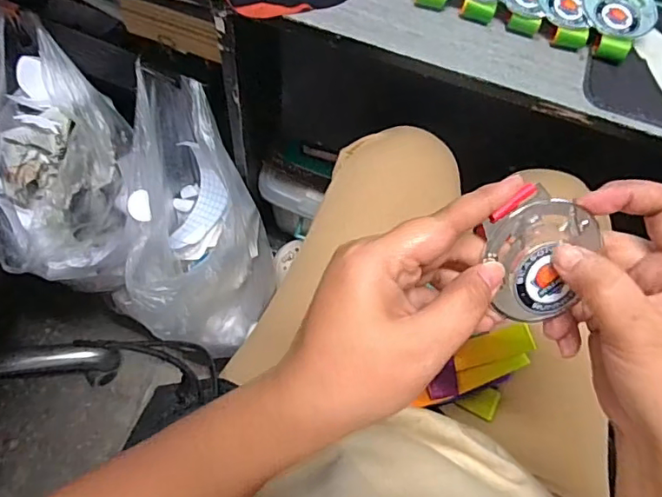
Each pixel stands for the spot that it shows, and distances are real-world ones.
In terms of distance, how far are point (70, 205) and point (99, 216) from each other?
39 mm

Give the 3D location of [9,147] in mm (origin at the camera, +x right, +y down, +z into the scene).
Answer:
(-384, -122, 615)

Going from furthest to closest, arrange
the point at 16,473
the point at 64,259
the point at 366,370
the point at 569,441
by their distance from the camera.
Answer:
the point at 16,473 > the point at 64,259 > the point at 569,441 > the point at 366,370

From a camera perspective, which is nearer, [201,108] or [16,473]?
[201,108]

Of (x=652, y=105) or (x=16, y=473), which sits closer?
(x=652, y=105)

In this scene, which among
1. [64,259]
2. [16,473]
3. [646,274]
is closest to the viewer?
[646,274]

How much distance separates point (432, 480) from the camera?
1.159 feet

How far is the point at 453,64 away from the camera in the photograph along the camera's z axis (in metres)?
0.446

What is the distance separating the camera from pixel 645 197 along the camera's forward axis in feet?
0.812

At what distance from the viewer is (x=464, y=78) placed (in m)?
0.452

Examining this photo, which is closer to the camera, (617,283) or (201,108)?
(617,283)

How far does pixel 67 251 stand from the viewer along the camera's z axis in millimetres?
606

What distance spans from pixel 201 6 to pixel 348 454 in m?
0.395

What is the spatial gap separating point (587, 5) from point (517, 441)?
38.0 cm

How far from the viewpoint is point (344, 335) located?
22.7 centimetres

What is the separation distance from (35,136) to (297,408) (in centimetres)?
54.2

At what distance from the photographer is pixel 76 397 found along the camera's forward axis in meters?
0.958

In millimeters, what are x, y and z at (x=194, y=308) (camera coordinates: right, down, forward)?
(-175, 76, 675)

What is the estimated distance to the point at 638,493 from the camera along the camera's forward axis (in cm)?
28.3

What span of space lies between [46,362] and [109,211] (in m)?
0.392

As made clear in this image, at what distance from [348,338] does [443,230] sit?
2.47 inches

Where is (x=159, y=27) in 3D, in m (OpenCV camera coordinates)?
(-0.188, -0.243, 0.560)

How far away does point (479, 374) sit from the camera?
0.472m
